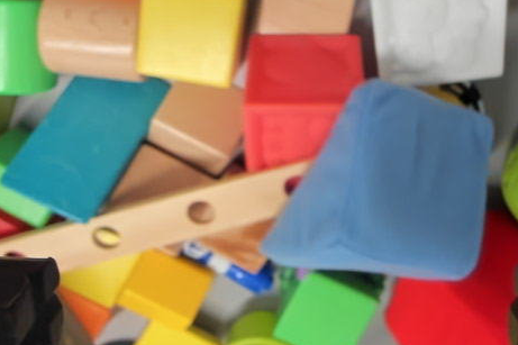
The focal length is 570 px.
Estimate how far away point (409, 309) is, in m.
0.305
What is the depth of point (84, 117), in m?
0.290
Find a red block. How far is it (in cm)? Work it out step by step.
Location: (301, 79)
Edges: (303, 35), (303, 159)
Span in the image = 159 - 35 = 124 px
True span ≈ 6.2 cm
Distance = focal length · true span / span in the image = 570 · 6.2 / 124 = 28.5 cm
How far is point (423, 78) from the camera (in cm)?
26.3
